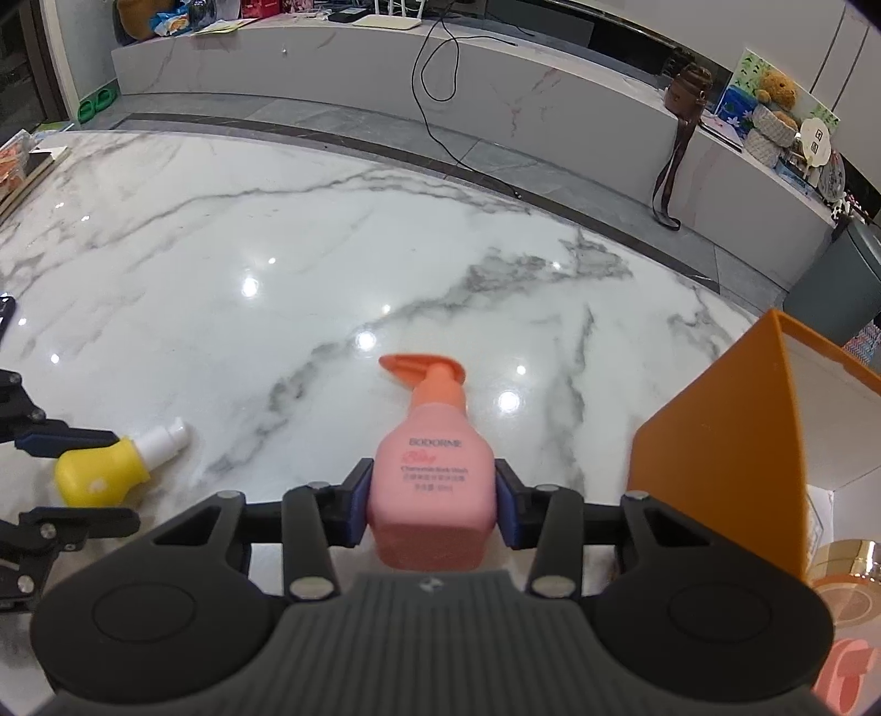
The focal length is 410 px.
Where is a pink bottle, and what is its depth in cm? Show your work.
Location: (433, 486)
Opposite edges: (375, 460), (493, 466)
Span in pixels = √((493 − 375)² + (466 − 460)²) = 118 px
Real span ≈ 3.5 cm
Distance from the camera = focal length × real span ÷ span in pixels = 410 × 3.5 ÷ 118 = 12.2 cm
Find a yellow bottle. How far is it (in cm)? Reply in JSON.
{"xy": [96, 476], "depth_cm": 13.4}
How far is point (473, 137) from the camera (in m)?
1.093
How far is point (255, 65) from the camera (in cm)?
108.4
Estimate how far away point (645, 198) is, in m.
1.002
